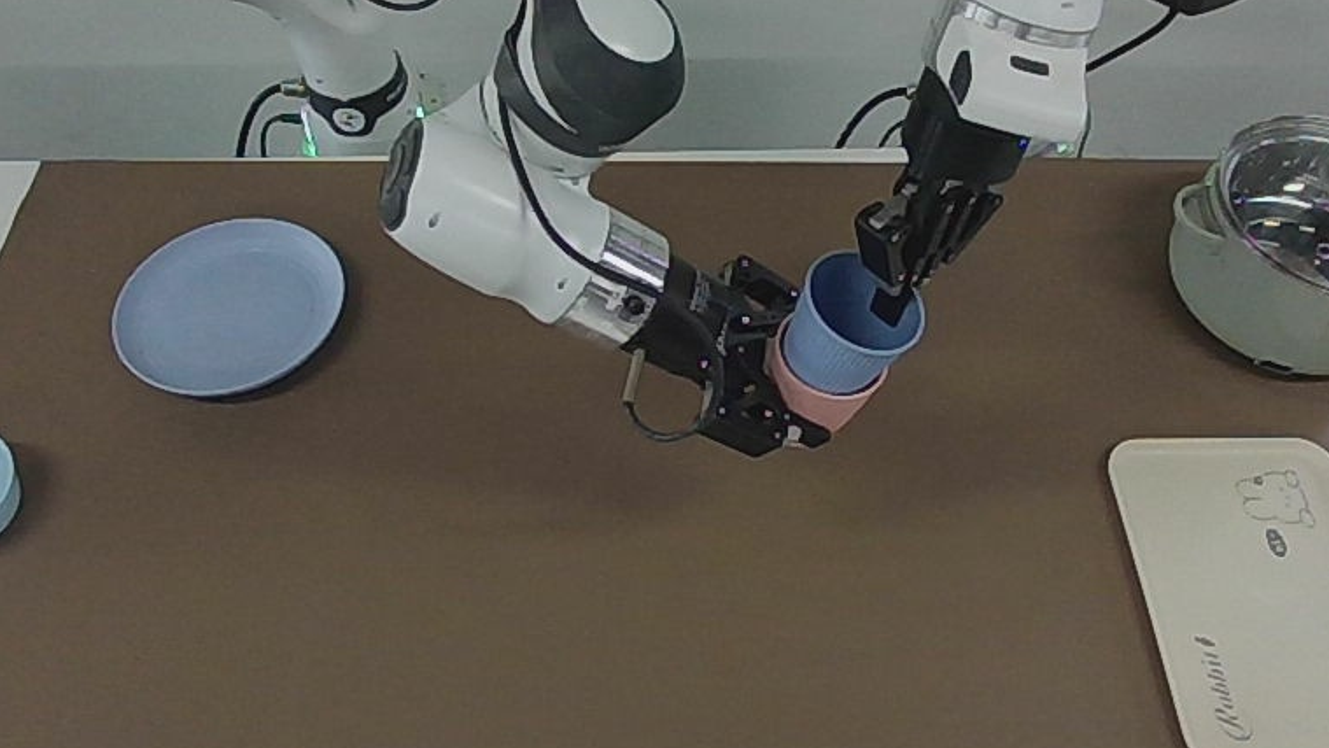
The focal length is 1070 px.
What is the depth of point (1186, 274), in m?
1.09
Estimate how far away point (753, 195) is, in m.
1.22
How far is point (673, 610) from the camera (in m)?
0.93
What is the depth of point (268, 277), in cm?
112.3
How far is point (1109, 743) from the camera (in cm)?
86.6
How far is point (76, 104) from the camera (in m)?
1.92
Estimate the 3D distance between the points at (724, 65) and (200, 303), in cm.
109.6
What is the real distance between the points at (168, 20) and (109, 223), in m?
0.76
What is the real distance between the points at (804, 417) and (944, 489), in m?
0.30
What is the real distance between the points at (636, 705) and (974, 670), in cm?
28.4
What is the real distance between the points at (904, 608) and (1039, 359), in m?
0.32
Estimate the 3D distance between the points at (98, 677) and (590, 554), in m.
0.41
